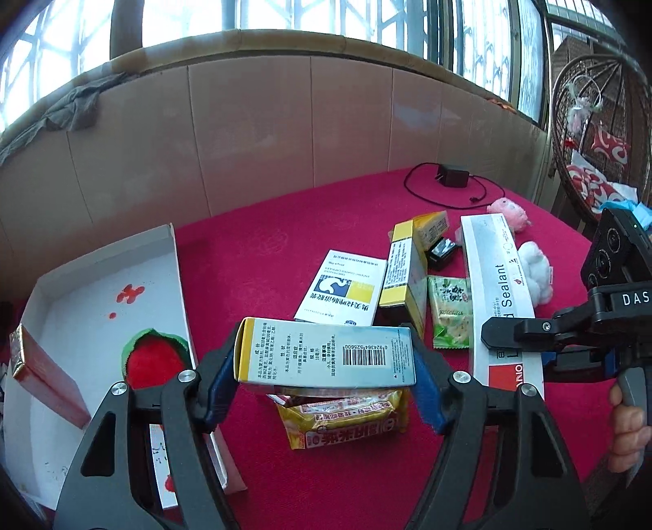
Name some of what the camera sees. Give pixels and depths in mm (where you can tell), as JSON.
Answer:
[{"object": "yellow-ended box", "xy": [401, 277], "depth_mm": 182}, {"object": "pink plush", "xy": [509, 210], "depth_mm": 332}, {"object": "red box", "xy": [45, 375]}, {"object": "white tray", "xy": [82, 310]}, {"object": "yellow snack packet", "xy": [346, 420], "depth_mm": 128}, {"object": "red plush strawberry", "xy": [153, 363], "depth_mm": 131}]

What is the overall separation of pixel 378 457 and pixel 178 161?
1.360 ft

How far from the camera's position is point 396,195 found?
43.5cm

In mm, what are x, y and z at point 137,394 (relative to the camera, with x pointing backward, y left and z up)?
(-63, 66, -45)

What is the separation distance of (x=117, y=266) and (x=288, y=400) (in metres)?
0.298

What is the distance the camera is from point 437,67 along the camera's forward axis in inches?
19.13

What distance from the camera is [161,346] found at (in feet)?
0.471

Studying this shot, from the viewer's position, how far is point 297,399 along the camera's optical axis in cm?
14.0

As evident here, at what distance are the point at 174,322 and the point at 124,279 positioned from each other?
126mm

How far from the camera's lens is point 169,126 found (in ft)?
0.872

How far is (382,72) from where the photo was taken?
38.7cm

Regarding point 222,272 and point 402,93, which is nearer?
point 222,272

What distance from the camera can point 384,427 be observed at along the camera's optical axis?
132mm

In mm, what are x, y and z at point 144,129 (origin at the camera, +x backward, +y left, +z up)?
(-245, 248, 192)

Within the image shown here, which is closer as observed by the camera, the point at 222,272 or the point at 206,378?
the point at 206,378

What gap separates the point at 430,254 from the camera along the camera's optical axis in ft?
0.881

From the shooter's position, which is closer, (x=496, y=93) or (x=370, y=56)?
(x=370, y=56)

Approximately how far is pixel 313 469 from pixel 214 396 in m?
0.108
